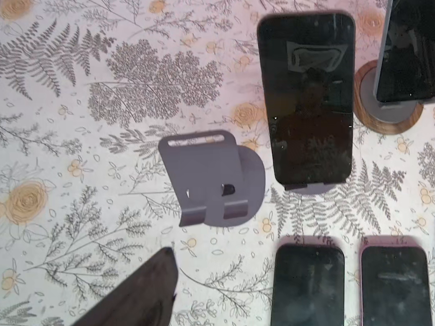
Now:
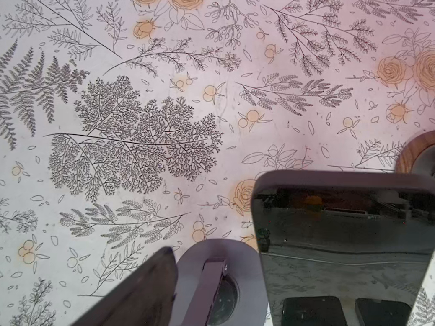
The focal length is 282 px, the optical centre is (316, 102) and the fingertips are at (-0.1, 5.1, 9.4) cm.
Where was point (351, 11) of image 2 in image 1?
out of view
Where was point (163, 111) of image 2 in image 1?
[176, 61]
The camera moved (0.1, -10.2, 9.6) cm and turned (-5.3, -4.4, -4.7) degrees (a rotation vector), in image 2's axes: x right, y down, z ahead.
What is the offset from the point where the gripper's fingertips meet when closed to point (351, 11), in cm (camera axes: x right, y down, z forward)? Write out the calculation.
In image 1: out of view, so can't triangulate
Estimated depth ≈ 28.9 cm
Right of the camera ≈ 3.6 cm
Down from the camera ≈ -8.7 cm
From the fingertips = (right, down, depth) − fingertips = (3.6, -8.7, 28.9) − (-0.1, 5.1, 9.4) = (3.7, -13.8, 19.5) cm
If I closed now, would that point be between the fingertips? no
